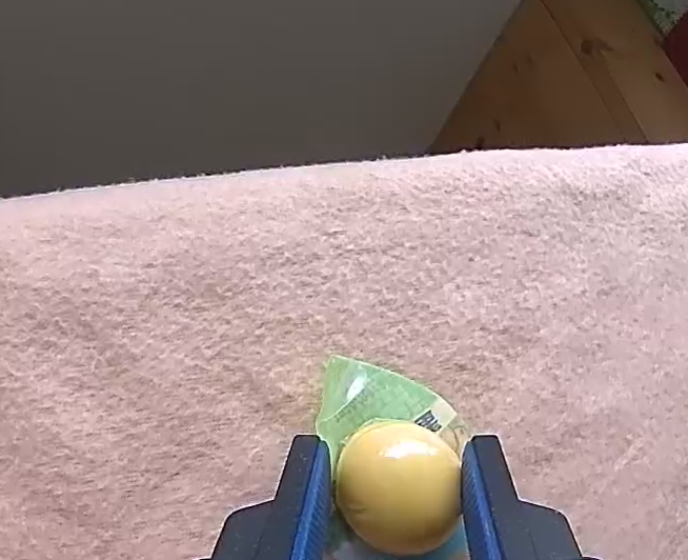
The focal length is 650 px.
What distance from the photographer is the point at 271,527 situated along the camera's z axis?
0.093 meters

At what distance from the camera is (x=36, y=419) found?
0.123m

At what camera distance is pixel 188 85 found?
73.5 cm

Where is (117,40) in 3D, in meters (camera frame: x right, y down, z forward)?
(-0.246, -0.254, 0.631)

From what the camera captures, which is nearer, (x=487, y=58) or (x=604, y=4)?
(x=604, y=4)

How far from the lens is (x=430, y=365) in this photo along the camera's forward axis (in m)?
0.152

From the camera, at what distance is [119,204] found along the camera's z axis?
150 mm

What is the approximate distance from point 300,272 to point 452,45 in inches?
29.27

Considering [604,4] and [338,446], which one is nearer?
[338,446]

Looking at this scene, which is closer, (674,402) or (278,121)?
(674,402)

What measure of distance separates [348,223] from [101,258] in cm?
6.2

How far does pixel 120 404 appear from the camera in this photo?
0.130m

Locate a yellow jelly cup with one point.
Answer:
(399, 502)

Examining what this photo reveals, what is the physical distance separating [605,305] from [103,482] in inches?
5.49

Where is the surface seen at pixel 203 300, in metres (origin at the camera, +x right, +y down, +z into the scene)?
(-0.032, 0.005, 0.145)

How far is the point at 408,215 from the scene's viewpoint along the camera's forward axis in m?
0.169

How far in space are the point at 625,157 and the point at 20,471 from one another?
0.205 m

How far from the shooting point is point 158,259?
0.146 metres

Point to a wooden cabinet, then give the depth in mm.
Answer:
(567, 84), 708 mm
